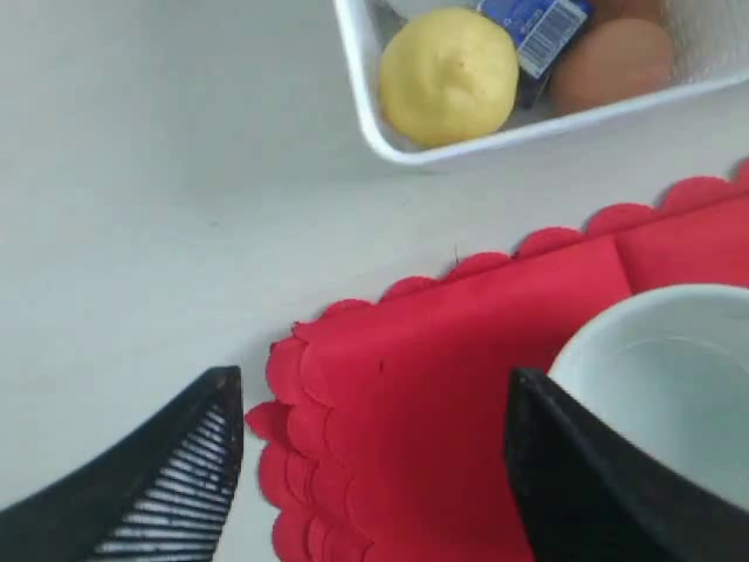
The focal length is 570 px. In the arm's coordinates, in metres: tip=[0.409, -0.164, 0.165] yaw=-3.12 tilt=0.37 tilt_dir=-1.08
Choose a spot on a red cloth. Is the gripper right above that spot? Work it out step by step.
Red cloth: pixel (383, 426)
Going straight down, the gripper lands at: (434, 309)
Gap right in the picture ~ -0.026 m
Gap up in the picture ~ -0.062 m
Picture right, in the arm's axes = (cos(yaw), sin(yaw)) = (cos(-3.12), sin(-3.12)) = (-1.000, -0.022)
Picture up, in the arm's axes = (-sin(yaw), cos(yaw)) = (0.022, -1.000)
Move = gap right * picture right + gap up * picture up = -0.026 * (-1.000, -0.022) + (-0.062) * (0.022, -1.000) = (0.025, 0.063) m
Target = tip + move = (0.409, -0.164) + (0.025, 0.063) = (0.434, -0.101) m
Length of the move = sqrt(0.025**2 + 0.063**2) = 0.068 m
Lined up (within 0.02 m)? 0.068 >= 0.02, so no
